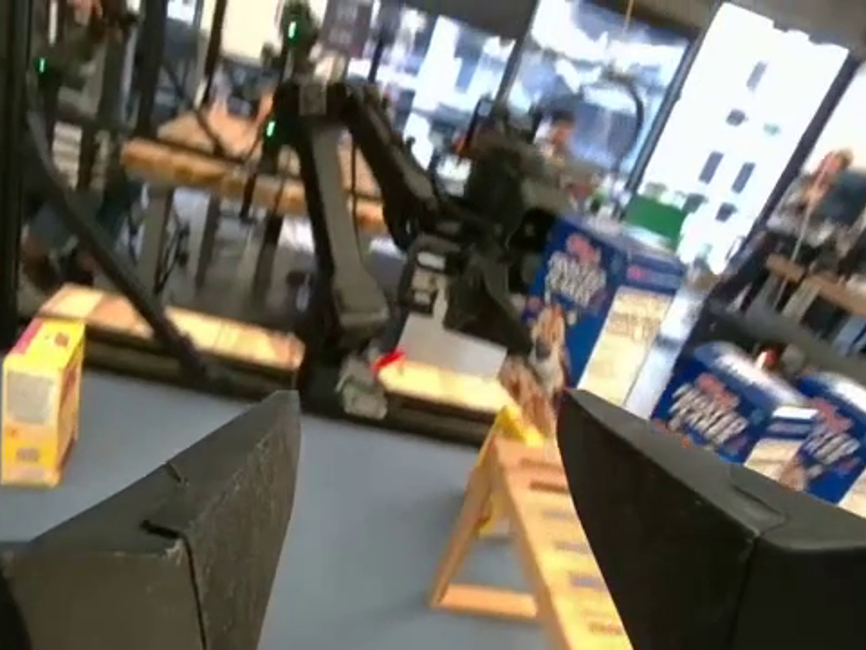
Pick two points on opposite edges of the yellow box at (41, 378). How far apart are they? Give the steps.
Real span ≈ 13.9 cm
Edge pixels: (34, 484), (46, 319)
Span in the image = √((46 - 34)² + (484 - 319)²) = 165 px
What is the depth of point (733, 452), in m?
0.34
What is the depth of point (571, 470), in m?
0.10
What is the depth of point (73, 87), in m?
1.65
